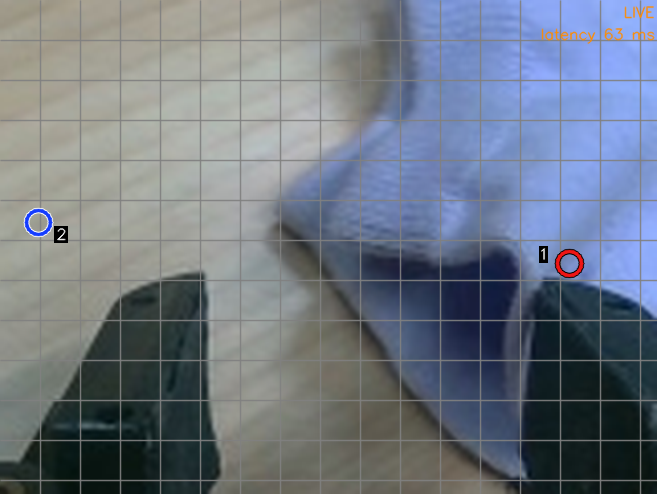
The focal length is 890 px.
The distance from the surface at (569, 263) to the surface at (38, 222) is 3.0 in.
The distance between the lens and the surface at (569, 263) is 4.3 in.
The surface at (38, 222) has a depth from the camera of 5.1 in.
